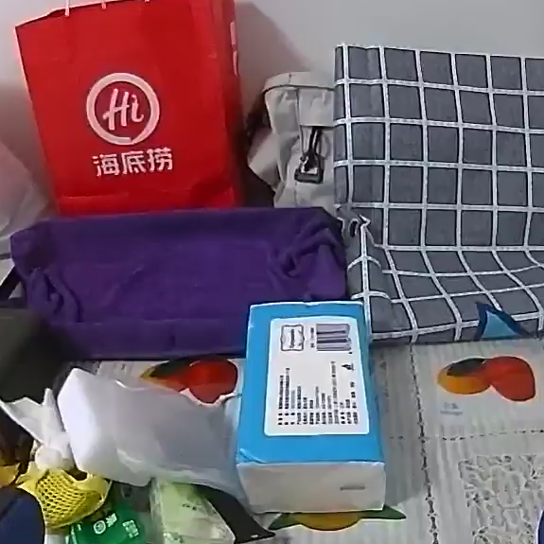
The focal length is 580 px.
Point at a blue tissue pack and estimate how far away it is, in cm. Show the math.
Location: (308, 411)
Edge pixels: (239, 409), (377, 406)
Size in the image = sqrt((377 - 239)**2 + (409 - 406)**2) = 138 px
Actual size ~ 8.8 cm
Depth = focal length * actual size / size in the image = 580 * 8.8 / 138 = 37.0 cm
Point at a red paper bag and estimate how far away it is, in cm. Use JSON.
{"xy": [130, 82], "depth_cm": 57.5}
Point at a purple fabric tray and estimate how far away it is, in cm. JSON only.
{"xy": [140, 283], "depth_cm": 58.5}
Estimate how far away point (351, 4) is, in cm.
63.4
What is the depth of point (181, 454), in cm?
34.0
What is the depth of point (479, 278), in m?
0.544
